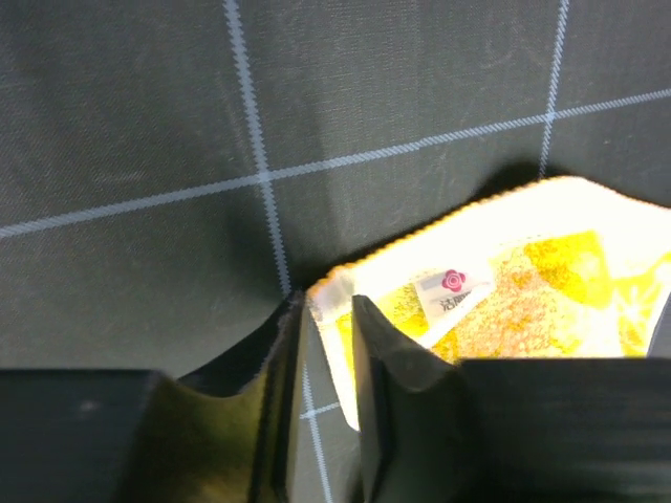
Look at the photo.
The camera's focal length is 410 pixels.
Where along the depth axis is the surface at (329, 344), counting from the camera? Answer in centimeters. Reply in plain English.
Around 15.5 centimeters.
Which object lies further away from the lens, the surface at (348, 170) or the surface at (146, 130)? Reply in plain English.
The surface at (348, 170) is farther.
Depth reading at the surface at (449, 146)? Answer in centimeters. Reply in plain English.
Its depth is about 14.4 centimeters.
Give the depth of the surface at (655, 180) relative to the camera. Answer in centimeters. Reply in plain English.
The depth is 18.7 centimeters.
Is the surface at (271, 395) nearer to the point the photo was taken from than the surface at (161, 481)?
no
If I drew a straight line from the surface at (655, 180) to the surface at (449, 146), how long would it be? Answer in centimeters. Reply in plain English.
It's about 11.6 centimeters.
